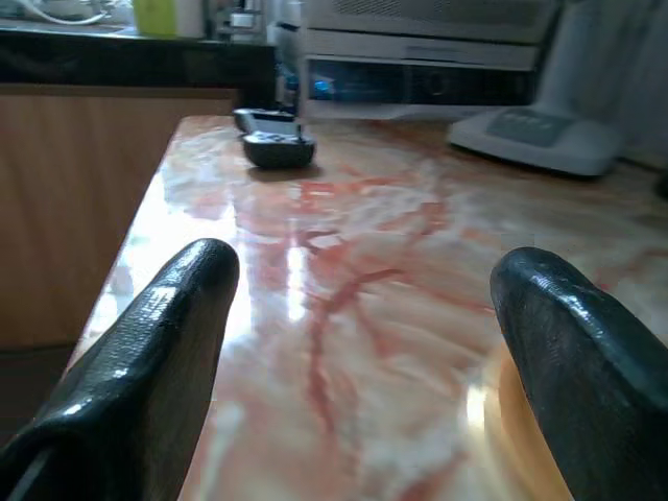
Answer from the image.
The estimated depth of pixel 74,93 from the camera is 84 cm.
From where the picture was taken, pixel 69,211 is about 93 cm away.
In this image, the depth of pixel 358,72 is roughly 85 cm.
The estimated depth of pixel 203,217 from the camera is 38 cm.
Pixel 478,407 lies at roughly 22 cm from the camera.
The distance between the lens and pixel 625,314 is 7 cm.
